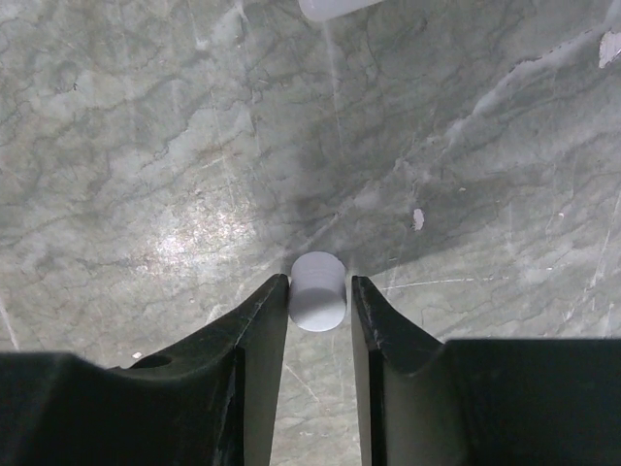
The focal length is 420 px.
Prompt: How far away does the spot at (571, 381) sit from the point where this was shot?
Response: Estimated at 31mm.

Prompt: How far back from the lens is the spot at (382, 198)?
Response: The spot at (382, 198) sits about 141mm away.

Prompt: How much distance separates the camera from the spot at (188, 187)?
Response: Somewhere near 142mm.

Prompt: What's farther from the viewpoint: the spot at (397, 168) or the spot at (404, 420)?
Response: The more distant is the spot at (397, 168).

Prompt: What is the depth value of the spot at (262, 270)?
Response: It's about 158mm away.

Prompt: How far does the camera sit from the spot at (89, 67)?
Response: Close to 123mm.

